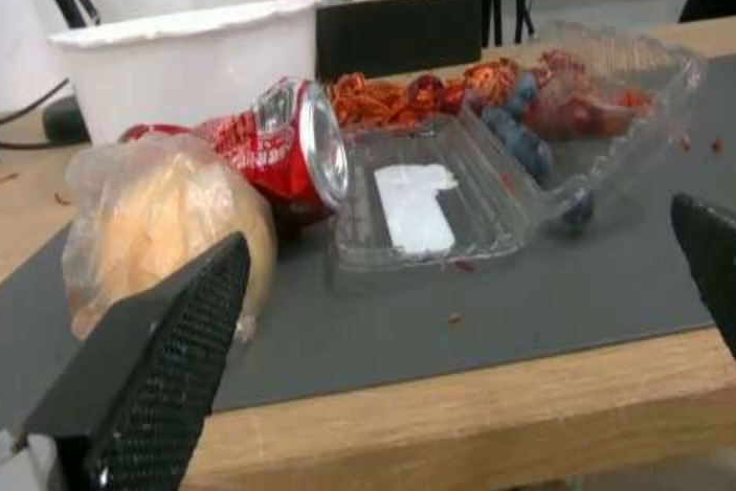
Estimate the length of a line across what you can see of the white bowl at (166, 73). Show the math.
Physical size: about 19.3 cm
Endpoints: (74, 88), (315, 49)
Size in pixels = sqrt((315 - 74)^2 + (88 - 49)^2) = 244 px
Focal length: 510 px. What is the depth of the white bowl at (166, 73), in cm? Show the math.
Depth = focal length * physical size / size in pixels = 510 * 19.3 / 244 = 40.3 cm
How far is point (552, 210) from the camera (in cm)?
27.0
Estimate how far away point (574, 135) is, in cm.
38.9
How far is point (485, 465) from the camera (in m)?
0.175
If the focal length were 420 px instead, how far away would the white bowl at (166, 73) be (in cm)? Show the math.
Depth = focal length * physical size / size in pixels = 420 * 19.3 / 244 = 33.2 cm
